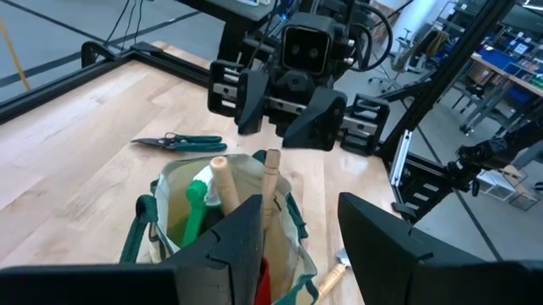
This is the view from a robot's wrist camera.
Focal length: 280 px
Along the approach direction, how far must the gripper still advance to reach the wooden handle near (272,161)? Reply in plain English.
=> The forward offset of the wooden handle near (272,161) from the gripper's fingertips along the tool axis is 185 mm.
Which direction and how far sideways to align the fingertips with the wooden handle near (272,161)? Reply in plain English.
=> The lateral offset of the wooden handle near (272,161) from the gripper fingertips is 12 mm left.
